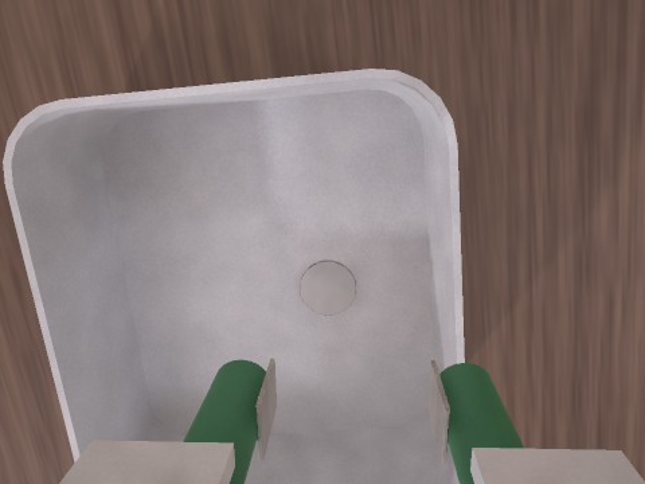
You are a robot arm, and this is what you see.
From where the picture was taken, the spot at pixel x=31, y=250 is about 13.4 centimeters away.
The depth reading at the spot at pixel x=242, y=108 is 16.5 centimeters.
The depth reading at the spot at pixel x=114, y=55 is 16.7 centimeters.
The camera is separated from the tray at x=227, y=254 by 17.8 centimeters.
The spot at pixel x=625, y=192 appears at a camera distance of 16.6 centimeters.
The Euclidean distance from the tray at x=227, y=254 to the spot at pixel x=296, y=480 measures 8.1 centimeters.
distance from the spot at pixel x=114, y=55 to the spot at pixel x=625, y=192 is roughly 17.9 centimeters
